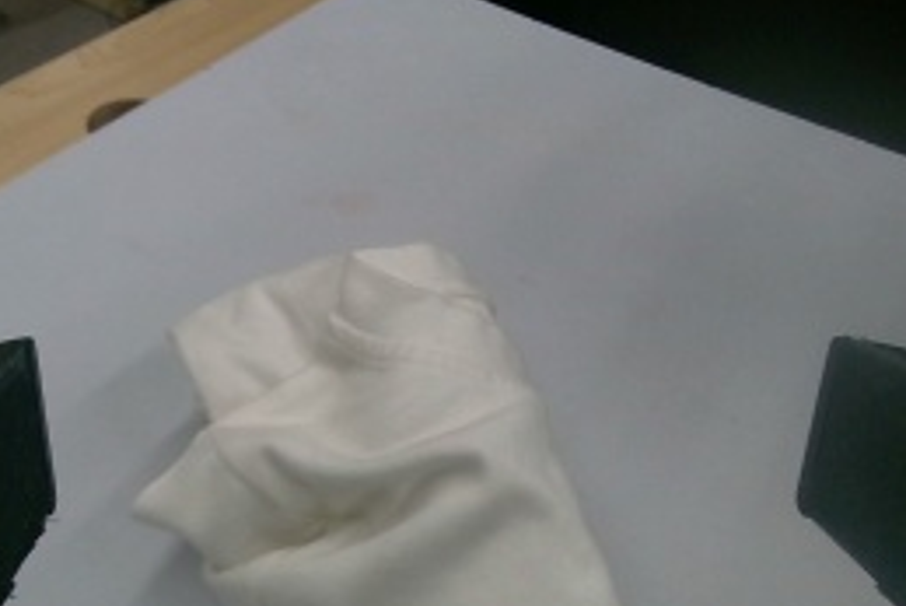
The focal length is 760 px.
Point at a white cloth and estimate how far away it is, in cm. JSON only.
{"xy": [365, 499], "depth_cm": 19.7}
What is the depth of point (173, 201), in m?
0.375
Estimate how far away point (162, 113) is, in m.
0.421
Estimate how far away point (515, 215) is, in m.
0.386
